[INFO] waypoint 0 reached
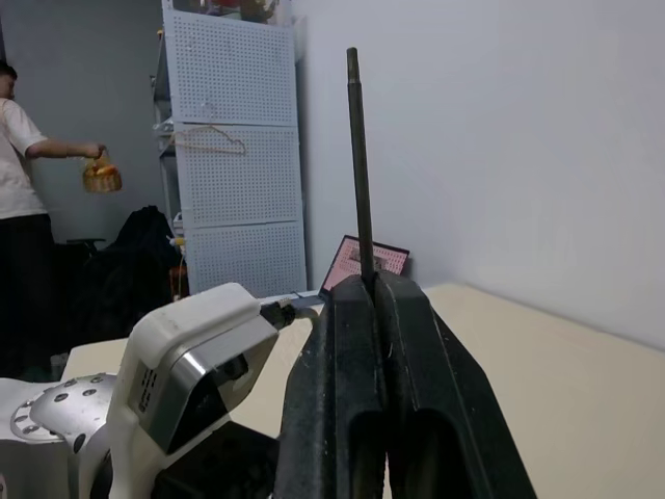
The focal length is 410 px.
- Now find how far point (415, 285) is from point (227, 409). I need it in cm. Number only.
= 13.2
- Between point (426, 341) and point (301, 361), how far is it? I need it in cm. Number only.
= 2.1
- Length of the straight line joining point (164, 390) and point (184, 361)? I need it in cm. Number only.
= 1.2
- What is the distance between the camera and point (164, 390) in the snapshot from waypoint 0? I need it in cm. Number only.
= 13.3
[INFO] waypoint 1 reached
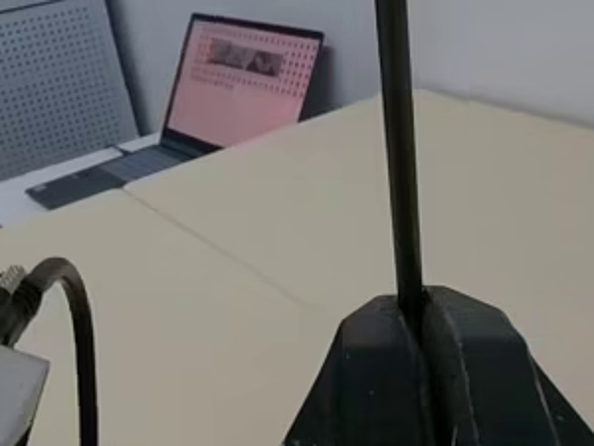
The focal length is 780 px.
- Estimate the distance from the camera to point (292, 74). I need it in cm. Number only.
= 101.7
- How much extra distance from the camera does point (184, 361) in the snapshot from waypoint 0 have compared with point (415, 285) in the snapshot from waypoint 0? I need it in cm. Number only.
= 4.8
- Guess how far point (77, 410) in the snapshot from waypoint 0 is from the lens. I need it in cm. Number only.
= 19.8
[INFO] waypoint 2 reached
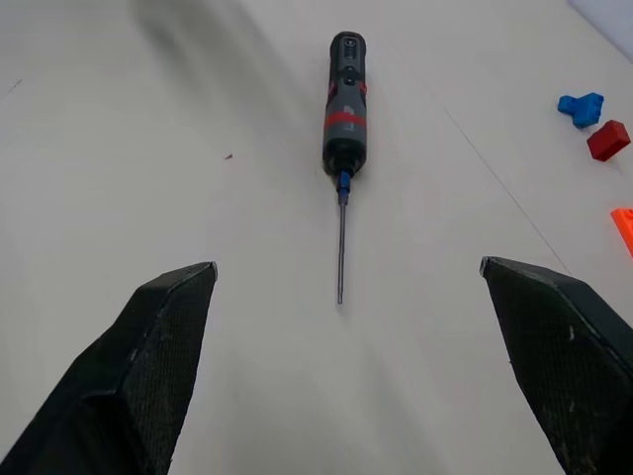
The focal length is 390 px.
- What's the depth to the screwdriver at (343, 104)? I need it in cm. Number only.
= 29.2
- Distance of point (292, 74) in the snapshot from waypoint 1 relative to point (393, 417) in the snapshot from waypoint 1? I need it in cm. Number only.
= 97.3
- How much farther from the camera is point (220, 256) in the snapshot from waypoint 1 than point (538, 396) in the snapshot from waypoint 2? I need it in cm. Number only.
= 52.7
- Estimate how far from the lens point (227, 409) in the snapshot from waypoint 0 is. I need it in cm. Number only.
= 18.1
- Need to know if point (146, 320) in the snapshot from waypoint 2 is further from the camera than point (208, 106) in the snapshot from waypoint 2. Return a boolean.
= false
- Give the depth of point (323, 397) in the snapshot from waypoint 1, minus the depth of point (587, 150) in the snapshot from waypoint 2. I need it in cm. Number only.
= -33.3
